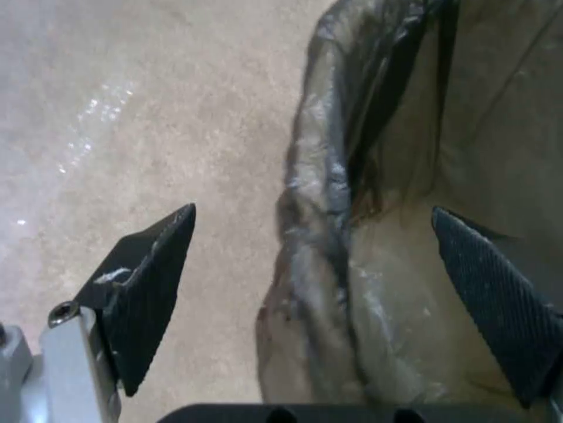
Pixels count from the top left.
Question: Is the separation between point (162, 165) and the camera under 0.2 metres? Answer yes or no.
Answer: No.

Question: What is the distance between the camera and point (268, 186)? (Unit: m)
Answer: 0.38 metres.

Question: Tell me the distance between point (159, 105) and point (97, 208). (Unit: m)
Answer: 0.13 metres.

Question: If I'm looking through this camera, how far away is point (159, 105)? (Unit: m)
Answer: 0.39 metres.

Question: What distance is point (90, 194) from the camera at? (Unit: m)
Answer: 0.33 metres.

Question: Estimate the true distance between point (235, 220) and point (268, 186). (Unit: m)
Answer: 0.06 metres.

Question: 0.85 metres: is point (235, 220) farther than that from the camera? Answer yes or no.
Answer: No.

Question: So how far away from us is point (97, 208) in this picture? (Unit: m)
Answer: 0.33 metres.

